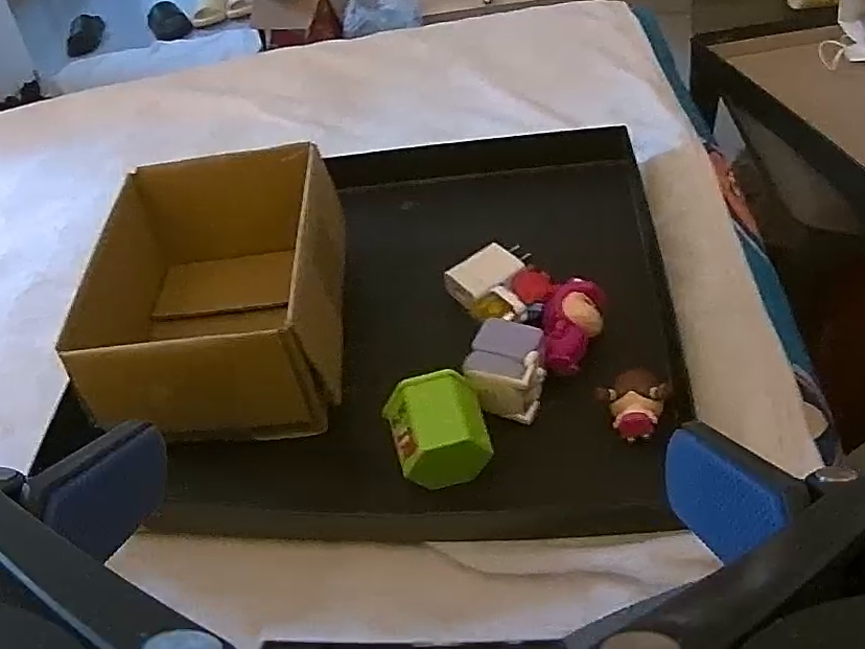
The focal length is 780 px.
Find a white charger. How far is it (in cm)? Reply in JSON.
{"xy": [484, 272], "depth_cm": 53.5}
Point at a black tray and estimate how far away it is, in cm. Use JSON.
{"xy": [602, 157], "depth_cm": 62.9}
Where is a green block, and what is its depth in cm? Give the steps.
Location: (440, 429)
Opposite edges: (419, 375), (458, 485)
Apparent size = √((458 - 419)² + (485 - 375)²) = 117 px
True size ≈ 6.6 cm
Distance = focal length × true size / apparent size = 780 × 6.6 / 117 = 44.0 cm
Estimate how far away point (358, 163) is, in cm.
65.4
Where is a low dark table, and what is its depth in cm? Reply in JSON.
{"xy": [832, 94], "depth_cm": 68.7}
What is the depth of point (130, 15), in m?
2.434
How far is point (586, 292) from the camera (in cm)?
48.7
